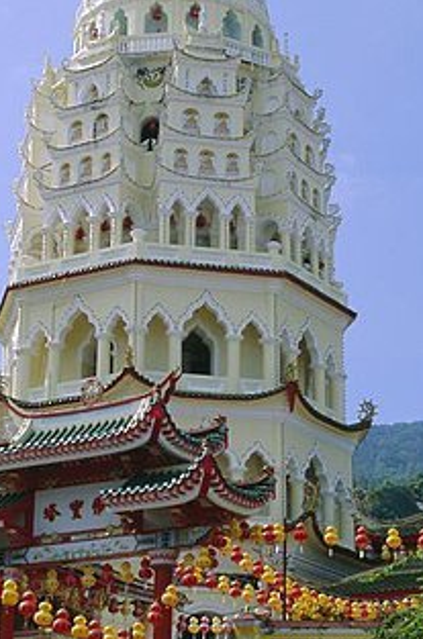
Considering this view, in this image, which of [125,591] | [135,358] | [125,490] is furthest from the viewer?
[135,358]

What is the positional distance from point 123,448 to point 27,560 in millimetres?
2919

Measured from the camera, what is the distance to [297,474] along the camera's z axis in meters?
48.6

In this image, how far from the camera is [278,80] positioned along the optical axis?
180 ft

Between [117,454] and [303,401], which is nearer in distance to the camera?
[117,454]

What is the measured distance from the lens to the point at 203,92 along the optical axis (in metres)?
53.0

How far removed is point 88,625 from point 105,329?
72.5 feet

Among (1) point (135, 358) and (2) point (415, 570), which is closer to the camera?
(2) point (415, 570)

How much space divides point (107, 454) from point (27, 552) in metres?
2.48

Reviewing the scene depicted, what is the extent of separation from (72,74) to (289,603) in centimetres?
2655

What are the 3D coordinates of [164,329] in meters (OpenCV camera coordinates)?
(-1.38, 0.30, 49.34)

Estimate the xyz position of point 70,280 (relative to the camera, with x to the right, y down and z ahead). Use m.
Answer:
(-4.25, -1.17, 50.30)

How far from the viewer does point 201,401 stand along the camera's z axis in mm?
47767

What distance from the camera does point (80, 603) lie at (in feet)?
100

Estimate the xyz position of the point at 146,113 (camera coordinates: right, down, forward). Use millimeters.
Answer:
(-2113, -6673, 53815)

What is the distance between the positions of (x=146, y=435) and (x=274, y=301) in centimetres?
2273

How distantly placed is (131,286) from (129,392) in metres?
3.85

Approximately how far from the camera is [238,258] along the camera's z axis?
50.3 meters

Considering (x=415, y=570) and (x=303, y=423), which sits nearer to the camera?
(x=415, y=570)

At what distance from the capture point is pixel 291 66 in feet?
185

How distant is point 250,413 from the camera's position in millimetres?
48232

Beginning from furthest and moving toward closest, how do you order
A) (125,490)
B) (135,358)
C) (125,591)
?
(135,358), (125,591), (125,490)

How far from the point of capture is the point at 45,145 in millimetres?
54230
